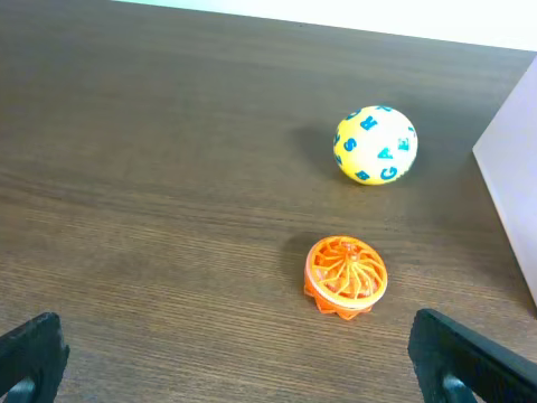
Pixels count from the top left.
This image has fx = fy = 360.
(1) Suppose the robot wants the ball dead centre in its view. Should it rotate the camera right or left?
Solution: Right.
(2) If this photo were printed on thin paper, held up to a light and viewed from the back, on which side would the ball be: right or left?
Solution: Left.
